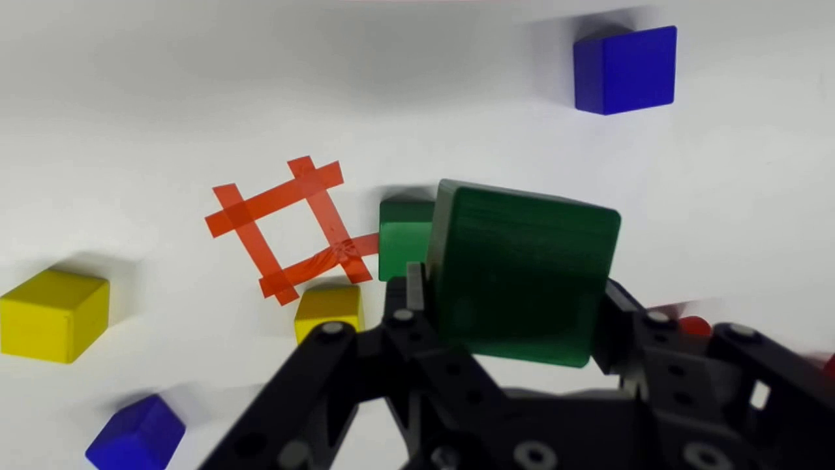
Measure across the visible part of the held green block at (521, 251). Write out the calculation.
True size ≈ 5.2 cm
Edge pixels: (505, 358), (530, 193)
Size in pixels = √((530 − 505)² + (358 − 193)²) = 167 px
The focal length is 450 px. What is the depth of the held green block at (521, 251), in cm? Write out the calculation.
Distance = focal length × true size / size in pixels = 450 × 5.2 / 167 = 14.0 cm
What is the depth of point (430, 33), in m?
0.323
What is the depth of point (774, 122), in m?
0.365
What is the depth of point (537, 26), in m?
0.327
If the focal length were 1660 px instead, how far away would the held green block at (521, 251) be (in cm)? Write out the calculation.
Distance = focal length × true size / size in pixels = 1660 × 5.2 / 167 = 51.7 cm
